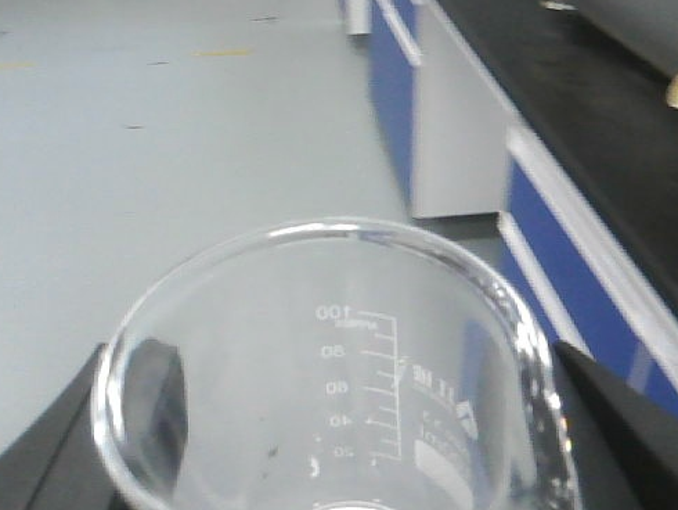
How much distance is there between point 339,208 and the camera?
2.051 m

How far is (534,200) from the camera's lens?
0.896 metres

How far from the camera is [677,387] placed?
0.609 meters

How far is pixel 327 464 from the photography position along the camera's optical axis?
0.134m

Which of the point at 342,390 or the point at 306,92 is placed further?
the point at 306,92

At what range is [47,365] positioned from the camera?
1585mm

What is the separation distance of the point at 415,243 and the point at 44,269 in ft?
6.290

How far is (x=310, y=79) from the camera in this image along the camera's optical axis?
2.834 metres

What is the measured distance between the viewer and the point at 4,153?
2384mm

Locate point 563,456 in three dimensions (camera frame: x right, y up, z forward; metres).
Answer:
(0.030, -0.027, 0.094)

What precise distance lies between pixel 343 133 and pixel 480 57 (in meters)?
1.466

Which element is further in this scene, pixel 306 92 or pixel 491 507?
pixel 306 92

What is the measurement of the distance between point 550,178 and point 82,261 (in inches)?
56.54

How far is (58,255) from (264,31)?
1837 millimetres

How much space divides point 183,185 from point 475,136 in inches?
38.40

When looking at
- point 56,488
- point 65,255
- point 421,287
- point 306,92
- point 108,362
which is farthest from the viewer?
point 306,92

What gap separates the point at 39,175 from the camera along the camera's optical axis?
88.97 inches

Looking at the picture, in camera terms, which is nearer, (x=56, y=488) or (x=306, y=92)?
(x=56, y=488)

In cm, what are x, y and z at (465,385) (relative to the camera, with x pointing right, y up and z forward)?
(2.1, -2.2, 11.8)

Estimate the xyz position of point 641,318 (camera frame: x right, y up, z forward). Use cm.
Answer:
(28.6, -5.9, 65.9)

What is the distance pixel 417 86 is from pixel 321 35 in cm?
175.7

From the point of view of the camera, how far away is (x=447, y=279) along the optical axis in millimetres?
122

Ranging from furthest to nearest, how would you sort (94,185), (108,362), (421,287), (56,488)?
(94,185) → (421,287) → (108,362) → (56,488)
